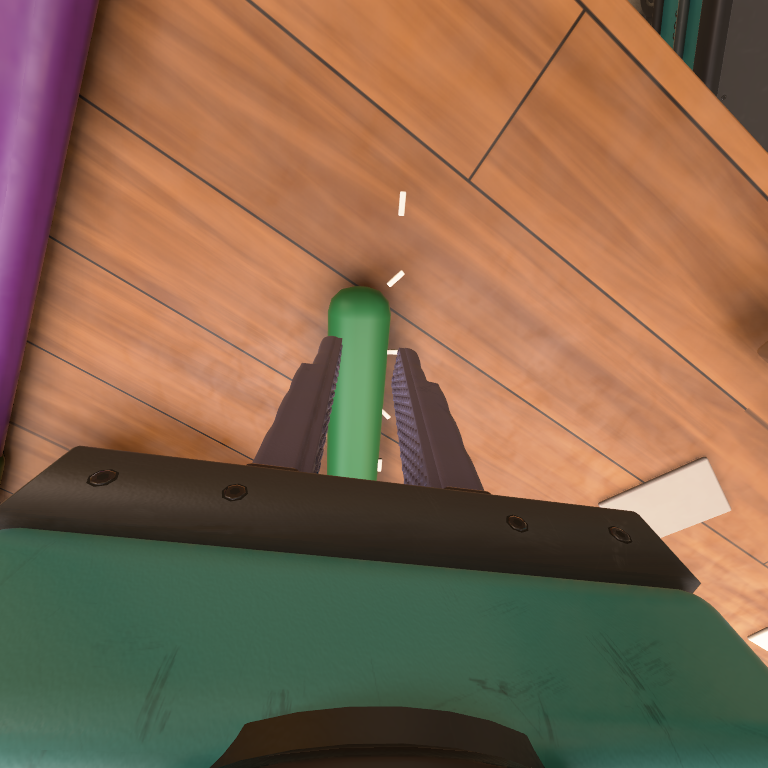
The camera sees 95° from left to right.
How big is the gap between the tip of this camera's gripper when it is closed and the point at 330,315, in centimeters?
12.9

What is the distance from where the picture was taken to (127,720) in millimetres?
38

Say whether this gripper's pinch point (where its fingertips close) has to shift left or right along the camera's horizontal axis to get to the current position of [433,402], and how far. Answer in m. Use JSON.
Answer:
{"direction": "right", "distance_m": 0.030}

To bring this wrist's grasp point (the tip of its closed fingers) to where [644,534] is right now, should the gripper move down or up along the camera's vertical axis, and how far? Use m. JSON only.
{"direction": "down", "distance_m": 0.047}

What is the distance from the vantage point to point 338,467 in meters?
0.384

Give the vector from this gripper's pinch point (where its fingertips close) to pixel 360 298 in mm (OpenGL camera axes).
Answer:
(-11, 62, -103)

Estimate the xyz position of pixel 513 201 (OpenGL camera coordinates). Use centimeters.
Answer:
(11.4, 16.0, -30.9)

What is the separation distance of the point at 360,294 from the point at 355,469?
0.187m

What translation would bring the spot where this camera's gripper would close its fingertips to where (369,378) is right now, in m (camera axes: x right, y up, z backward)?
(-0.004, -0.008, -0.131)

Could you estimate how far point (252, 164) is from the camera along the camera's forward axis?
30.7 cm

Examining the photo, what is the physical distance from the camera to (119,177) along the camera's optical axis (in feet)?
1.038

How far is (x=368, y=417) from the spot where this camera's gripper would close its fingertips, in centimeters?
15.9

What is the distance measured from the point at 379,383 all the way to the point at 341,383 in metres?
0.038

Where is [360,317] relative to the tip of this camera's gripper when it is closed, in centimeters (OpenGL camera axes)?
(-1.1, 4.5, -10.3)

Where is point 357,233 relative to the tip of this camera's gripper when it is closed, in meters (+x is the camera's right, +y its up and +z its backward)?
(-0.015, 0.126, -0.119)

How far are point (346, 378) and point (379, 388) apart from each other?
0.119 feet

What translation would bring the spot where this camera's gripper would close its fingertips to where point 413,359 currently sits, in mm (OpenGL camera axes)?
(25, 0, 20)

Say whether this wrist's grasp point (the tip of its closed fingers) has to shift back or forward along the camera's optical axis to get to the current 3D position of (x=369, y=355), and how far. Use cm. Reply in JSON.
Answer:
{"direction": "forward", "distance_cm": 12.0}

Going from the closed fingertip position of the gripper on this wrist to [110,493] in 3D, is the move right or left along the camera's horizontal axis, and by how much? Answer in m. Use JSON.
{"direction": "left", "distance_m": 0.040}

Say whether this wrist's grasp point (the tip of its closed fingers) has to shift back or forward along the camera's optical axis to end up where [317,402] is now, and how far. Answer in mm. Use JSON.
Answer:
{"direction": "back", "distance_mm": 80}
